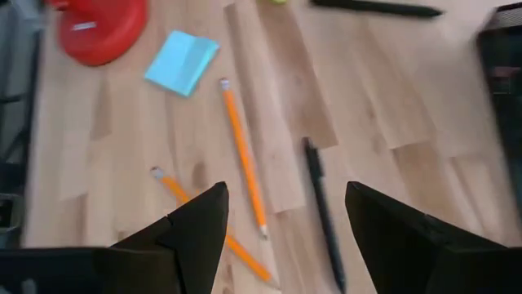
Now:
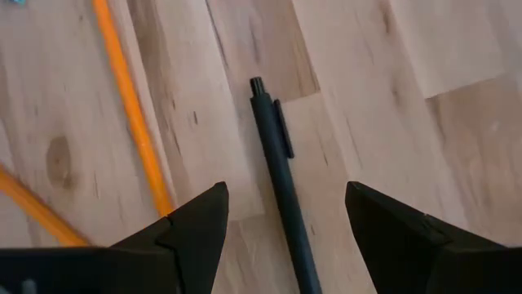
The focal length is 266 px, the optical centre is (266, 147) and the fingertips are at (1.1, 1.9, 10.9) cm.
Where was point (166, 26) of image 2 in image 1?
[260, 108]
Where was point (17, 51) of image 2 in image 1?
[183, 119]
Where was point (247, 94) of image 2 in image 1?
[300, 144]
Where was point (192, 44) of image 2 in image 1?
[272, 118]
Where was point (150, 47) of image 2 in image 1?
[251, 118]
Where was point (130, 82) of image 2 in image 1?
[241, 134]
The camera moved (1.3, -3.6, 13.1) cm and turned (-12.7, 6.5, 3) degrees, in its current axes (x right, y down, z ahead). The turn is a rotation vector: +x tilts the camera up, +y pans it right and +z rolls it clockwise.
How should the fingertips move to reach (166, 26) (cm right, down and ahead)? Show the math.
In image 1: (260, 108)
Lens distortion: small
With the camera's turn undone = (260, 108) rotated by (12.7, -6.5, -3) degrees = (224, 45)
Disparity in x = 224 - 166 = 58 px
Pixels from centre = 224 - 266 = -42 px
Depth = (focal length * move right - pixels from centre * move ahead) / disparity = (266 * 1.3 - (-42) * 13.1) / 58 = (345.8 - (-550.2)) / 58 = 896 / 58 = 15.4 cm
Right of the camera = (x - centre x) * depth / focal length = (166 - 266) * 15.4 / 266 = -5.8 cm
Down from the camera = (y - centre y) * depth / focal length = (26 - 147) * 15.4 / 266 = -7.0 cm
Offset = (right, down, depth) - fingertips = (-5.8, -7.0, 15.4) - (1.1, 1.9, 10.9) = (-6.9, -8.9, 4.5) cm
If I closed now, would that point be between the fingertips? no
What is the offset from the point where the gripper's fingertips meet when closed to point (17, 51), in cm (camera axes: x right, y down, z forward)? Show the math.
In image 1: (183, 119)
Lens distortion: small
With the camera's turn undone = (183, 119) rotated by (12.7, -6.5, -3) degrees = (140, 60)
Disparity in x = 140 - 17 = 123 px
Pixels from centre = 140 - 266 = -126 px
Depth = (focal length * move right - pixels from centre * move ahead) / disparity = (266 * 1.3 - (-126) * 13.1) / 123 = (345.8 - (-1650.6)) / 123 = 1996.4 / 123 = 16.2 cm
Right of the camera = (x - centre x) * depth / focal length = (17 - 266) * 16.2 / 266 = -15.2 cm
Down from the camera = (y - centre y) * depth / focal length = (51 - 147) * 16.2 / 266 = -5.8 cm
Offset = (right, down, depth) - fingertips = (-15.2, -5.8, 16.2) - (1.1, 1.9, 10.9) = (-16.3, -7.7, 5.3) cm
If I closed now, would that point be between the fingertips? no
